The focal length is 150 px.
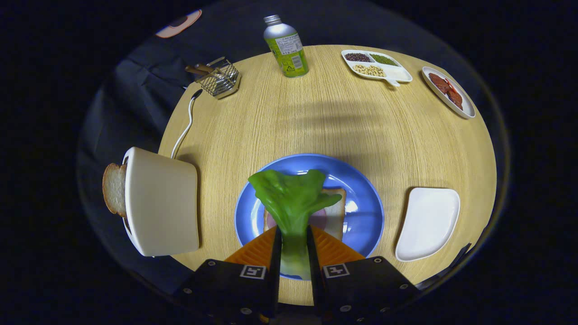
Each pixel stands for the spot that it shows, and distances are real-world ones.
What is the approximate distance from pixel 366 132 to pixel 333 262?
0.714 ft

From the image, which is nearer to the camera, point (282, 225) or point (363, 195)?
point (282, 225)

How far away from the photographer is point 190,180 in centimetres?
25.0

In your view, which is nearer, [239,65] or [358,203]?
[358,203]

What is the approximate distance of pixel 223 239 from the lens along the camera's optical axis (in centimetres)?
23.4

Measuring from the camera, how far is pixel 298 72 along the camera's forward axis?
10.37 inches

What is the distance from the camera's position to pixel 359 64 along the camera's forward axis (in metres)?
0.237

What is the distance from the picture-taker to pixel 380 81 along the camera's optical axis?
0.744ft

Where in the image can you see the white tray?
(428,223)

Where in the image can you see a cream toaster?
(160, 201)

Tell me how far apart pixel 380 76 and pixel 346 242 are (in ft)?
1.181

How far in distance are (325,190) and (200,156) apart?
0.287m

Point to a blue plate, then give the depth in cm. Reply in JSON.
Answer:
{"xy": [361, 189], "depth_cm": 17.9}

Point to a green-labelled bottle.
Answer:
(286, 46)

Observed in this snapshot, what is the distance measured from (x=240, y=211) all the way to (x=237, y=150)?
13.4 cm

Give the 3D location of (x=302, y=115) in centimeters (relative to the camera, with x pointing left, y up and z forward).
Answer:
(-1.8, 11.1, 25.4)

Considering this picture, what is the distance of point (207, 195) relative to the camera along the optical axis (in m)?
0.266

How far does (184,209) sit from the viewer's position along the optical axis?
0.220 m

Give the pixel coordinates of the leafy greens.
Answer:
[291, 196]

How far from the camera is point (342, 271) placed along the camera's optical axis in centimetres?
6.1

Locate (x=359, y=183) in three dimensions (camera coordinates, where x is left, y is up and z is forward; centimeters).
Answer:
(-8.6, -2.3, 17.8)

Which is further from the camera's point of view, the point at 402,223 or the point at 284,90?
the point at 284,90

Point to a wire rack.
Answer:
(220, 79)
